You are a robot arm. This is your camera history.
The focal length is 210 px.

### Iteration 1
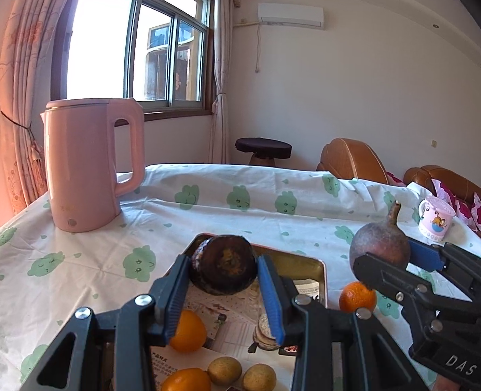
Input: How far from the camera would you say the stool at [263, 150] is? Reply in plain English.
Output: It's roughly 201.0 cm from the lens.
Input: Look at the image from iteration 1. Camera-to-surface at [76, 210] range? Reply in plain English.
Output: Roughly 25.6 cm from the viewpoint.
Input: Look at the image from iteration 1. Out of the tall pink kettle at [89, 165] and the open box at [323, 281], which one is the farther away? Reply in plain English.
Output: That's the tall pink kettle.

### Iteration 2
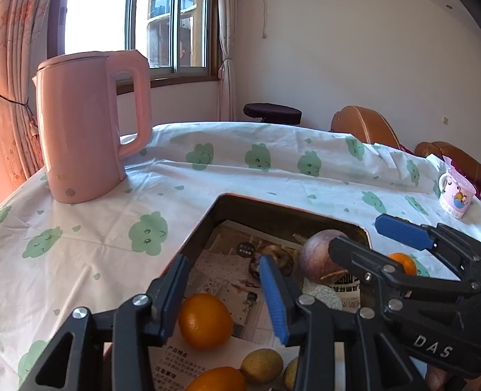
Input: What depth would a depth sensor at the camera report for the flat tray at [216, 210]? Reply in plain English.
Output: 19.4 cm.
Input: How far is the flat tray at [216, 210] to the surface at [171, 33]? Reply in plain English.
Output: I get 183.3 cm.
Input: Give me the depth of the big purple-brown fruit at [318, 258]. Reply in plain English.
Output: I'd say 14.8 cm.
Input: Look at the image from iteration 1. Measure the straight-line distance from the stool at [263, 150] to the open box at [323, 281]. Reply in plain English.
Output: roughly 190.7 cm
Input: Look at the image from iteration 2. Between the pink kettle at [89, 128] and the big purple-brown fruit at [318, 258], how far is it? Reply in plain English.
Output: Roughly 30.4 cm in a straight line.
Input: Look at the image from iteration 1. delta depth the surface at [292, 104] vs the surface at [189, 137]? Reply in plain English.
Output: 33.6 cm behind.
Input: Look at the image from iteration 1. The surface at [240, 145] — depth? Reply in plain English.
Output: That's 207.4 cm.
